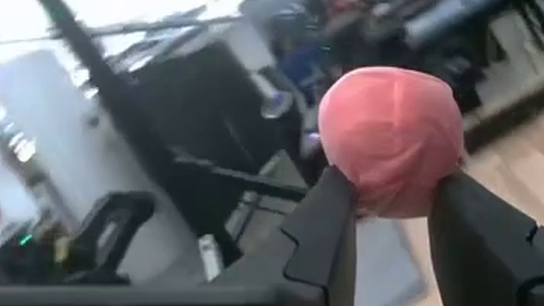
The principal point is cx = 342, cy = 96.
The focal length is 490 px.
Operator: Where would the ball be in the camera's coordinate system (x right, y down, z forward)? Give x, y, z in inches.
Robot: (0.4, 0.4, 3.9)
